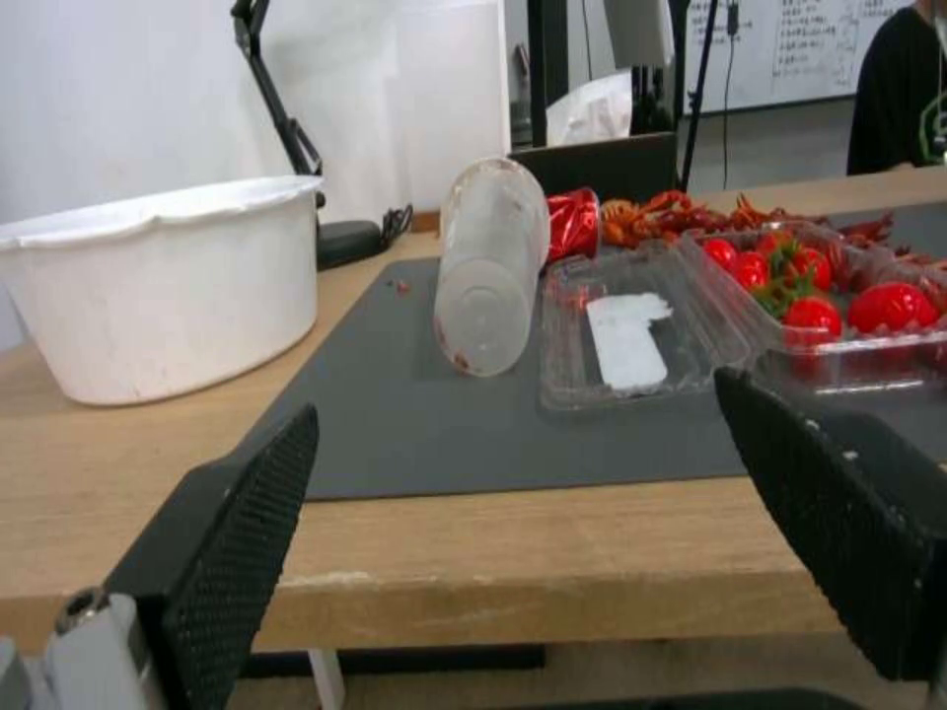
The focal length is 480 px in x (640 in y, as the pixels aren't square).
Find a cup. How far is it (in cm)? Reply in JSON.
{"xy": [494, 213], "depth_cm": 31.7}
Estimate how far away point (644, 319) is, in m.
0.313
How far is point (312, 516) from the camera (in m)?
0.216
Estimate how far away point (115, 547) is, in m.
0.219
